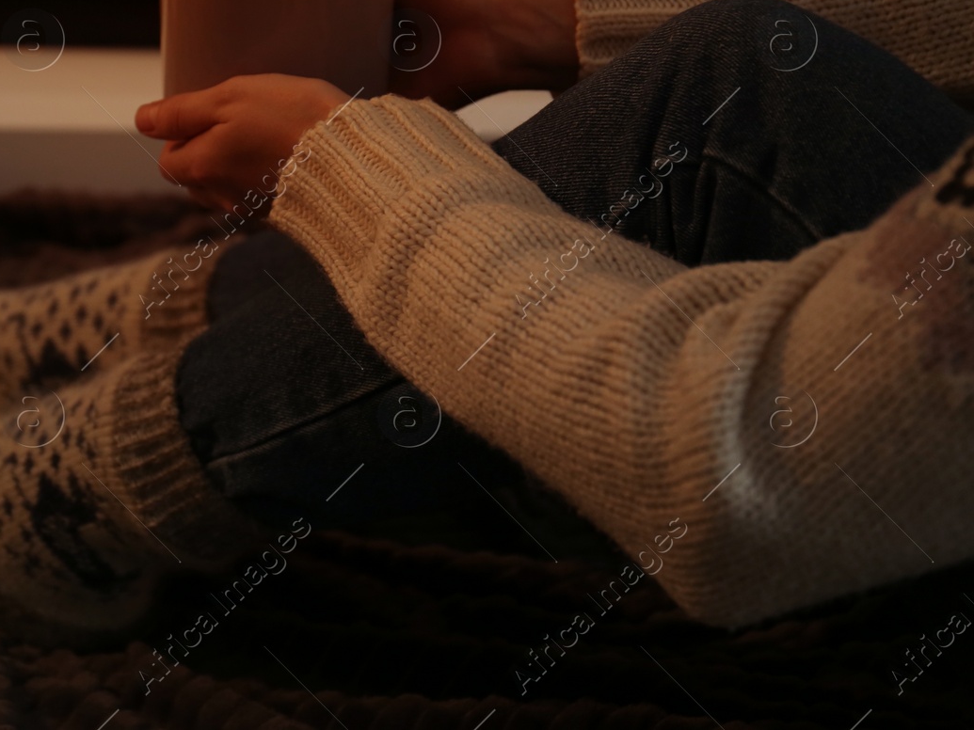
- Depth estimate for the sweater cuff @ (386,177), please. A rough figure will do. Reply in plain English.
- Estimated at 0.77 metres.
